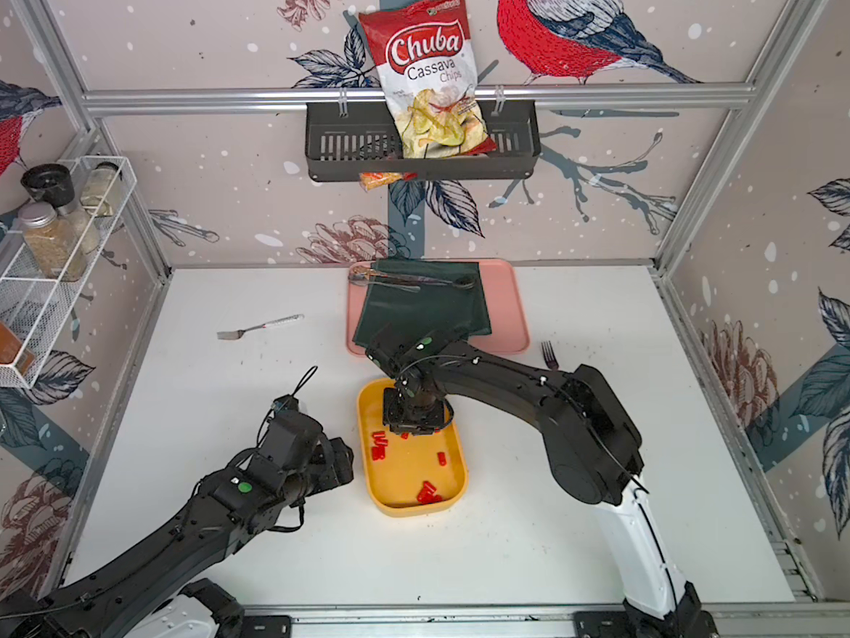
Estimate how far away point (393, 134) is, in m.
0.914
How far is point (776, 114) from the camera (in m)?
0.945
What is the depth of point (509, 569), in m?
0.827
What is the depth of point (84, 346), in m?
0.993
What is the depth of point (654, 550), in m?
0.616
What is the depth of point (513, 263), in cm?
122.7
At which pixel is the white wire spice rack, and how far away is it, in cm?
(0, 339), 64.7 cm
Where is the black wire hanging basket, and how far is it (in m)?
(341, 146), 1.081 m
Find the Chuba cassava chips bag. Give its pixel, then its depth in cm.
(423, 51), 83.0 cm
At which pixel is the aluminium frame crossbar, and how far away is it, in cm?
(96, 99), 94.3 cm
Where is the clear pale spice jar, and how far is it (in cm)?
(97, 183), 87.1 cm
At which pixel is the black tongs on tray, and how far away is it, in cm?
(360, 272), 121.3 cm
